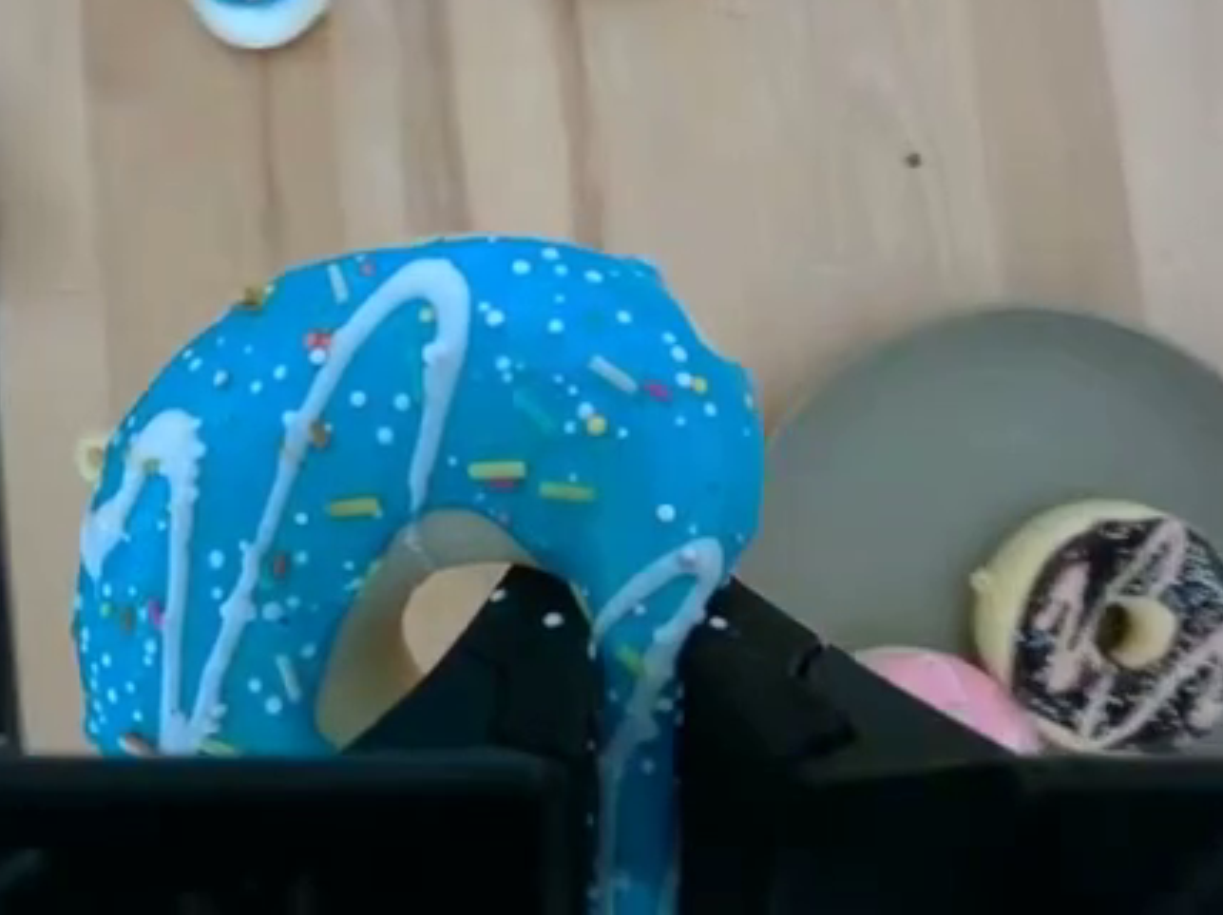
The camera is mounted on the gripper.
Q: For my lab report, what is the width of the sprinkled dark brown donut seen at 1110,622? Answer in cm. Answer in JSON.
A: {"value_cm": 8.3}
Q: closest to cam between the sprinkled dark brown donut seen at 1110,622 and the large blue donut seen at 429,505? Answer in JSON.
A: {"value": "large blue donut"}
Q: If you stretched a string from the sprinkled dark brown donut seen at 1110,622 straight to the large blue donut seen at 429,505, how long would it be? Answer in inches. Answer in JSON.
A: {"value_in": 11.7}
